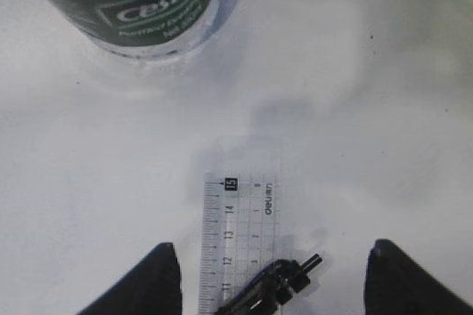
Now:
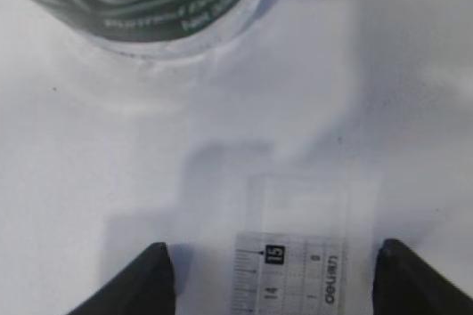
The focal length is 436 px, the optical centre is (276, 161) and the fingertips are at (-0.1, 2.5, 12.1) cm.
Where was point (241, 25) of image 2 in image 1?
[202, 35]
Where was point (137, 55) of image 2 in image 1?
[134, 56]
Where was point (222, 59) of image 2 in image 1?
[190, 61]
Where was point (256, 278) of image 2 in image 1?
[219, 200]
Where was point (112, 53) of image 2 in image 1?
[118, 55]
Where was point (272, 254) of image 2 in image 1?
[229, 184]
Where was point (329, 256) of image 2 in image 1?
[266, 183]
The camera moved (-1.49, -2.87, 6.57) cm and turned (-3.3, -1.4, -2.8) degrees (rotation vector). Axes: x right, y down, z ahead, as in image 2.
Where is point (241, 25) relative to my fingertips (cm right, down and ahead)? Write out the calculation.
In image 1: (202, 35)
Lens distortion: small
With the camera's turn undone = (202, 35) rotated by (3.3, 1.4, 2.8) degrees = (219, 5)
Disparity in x = 219 - 241 = -22 px
Pixels from centre = 219 - 276 = -57 px
Depth = (focal length · move right - pixels from centre · move ahead) / disparity = (436 · (-1.49) - (-57) · 6.57) / (-22) = (-649.64 - (-374.49)) / (-22) = -275.15 / (-22) = 12.5 cm
Right of the camera = (x - centre x) · depth / focal length = (241 - 276) · 12.5 / 436 = -1.0 cm
Down from the camera = (y - centre y) · depth / focal length = (25 - 161) · 12.5 / 436 = -3.9 cm
From the fingertips = (right, down, depth) - fingertips = (-1.0, -3.9, 12.5) - (-0.1, 2.5, 12.1) = (-0.9, -6.4, 0.4) cm
Between the fingers? no
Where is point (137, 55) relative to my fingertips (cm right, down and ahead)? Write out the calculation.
In image 1: (134, 56)
Lens distortion: small
With the camera's turn undone = (134, 56) rotated by (3.3, 1.4, 2.8) degrees = (149, 23)
Disparity in y = 23 - 55 = -32 px
Pixels from centre = 23 - 161 = -138 px
Depth = (focal length · move down - pixels from centre · move ahead) / disparity = (436 · (-2.87) - (-138) · 6.57) / (-32) = (-1251.32 - (-906.66)) / (-32) = -344.66 / (-32) = 10.8 cm
Right of the camera = (x - centre x) · depth / focal length = (137 - 276) · 10.8 / 436 = -3.4 cm
Down from the camera = (y - centre y) · depth / focal length = (55 - 161) · 10.8 / 436 = -2.6 cm
From the fingertips = (right, down, depth) - fingertips = (-3.4, -2.6, 10.8) - (-0.1, 2.5, 12.1) = (-3.3, -5.1, -1.3) cm
Between the fingers? no
